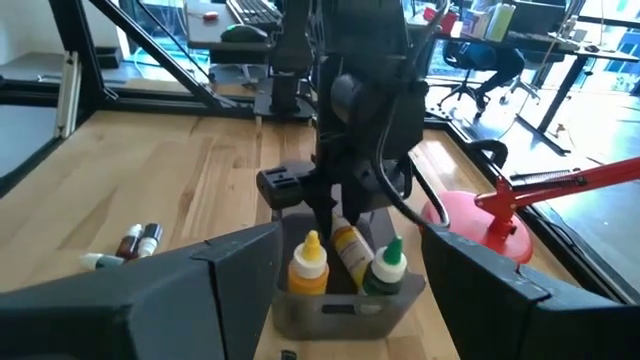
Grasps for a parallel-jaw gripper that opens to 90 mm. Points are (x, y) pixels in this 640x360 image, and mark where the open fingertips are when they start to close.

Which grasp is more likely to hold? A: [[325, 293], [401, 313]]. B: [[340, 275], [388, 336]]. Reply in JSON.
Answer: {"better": "B", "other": "slips"}

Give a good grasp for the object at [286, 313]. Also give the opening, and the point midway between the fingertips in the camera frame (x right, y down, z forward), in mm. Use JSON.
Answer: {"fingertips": [[273, 267], [344, 272]], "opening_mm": 61, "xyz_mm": [-14, 76, 276]}

